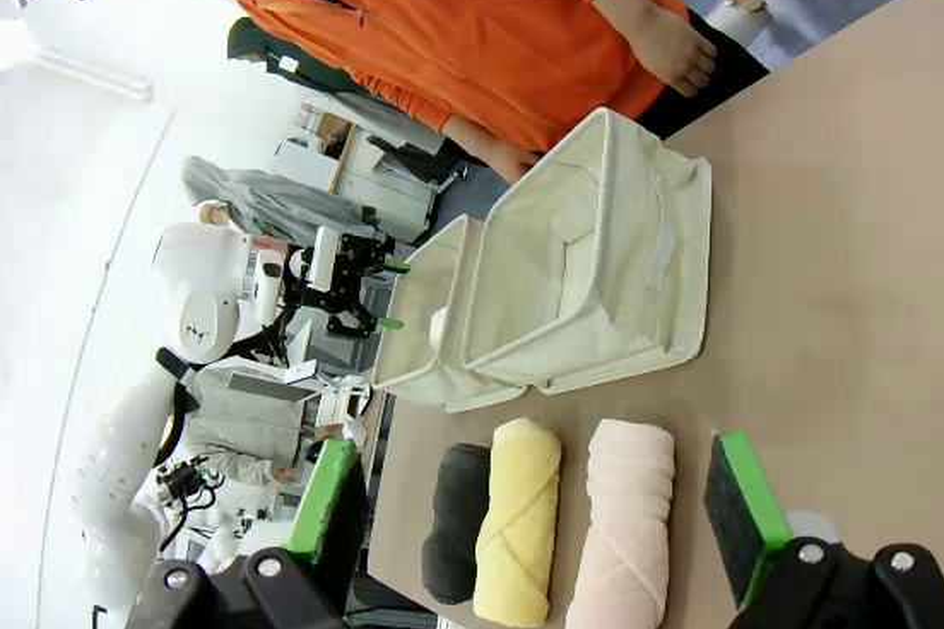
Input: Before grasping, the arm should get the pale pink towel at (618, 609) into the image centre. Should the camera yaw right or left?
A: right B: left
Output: A
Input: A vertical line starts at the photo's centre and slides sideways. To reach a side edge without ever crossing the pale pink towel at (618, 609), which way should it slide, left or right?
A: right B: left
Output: B
